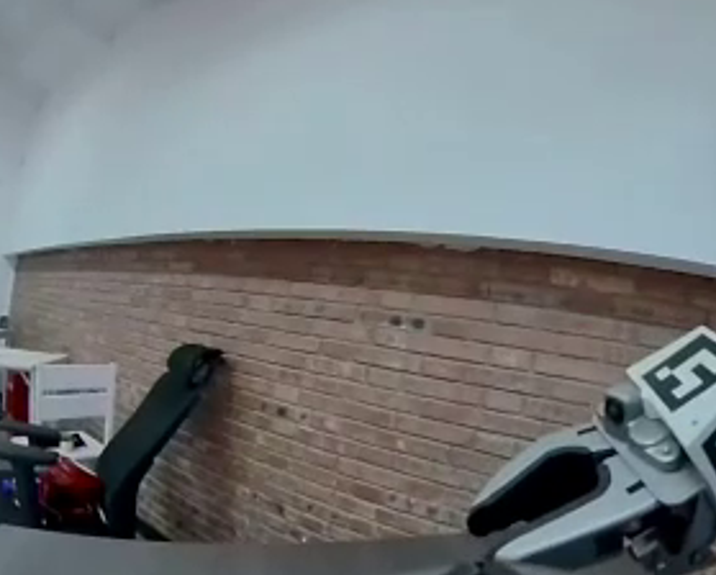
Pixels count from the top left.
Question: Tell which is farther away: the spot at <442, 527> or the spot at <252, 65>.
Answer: The spot at <252, 65>

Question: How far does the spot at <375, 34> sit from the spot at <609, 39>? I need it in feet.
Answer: 2.5 ft

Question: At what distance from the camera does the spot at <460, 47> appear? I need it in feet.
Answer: 3.6 ft

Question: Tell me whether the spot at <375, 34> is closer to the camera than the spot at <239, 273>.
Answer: Yes

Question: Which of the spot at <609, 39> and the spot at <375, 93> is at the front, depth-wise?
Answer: The spot at <609, 39>

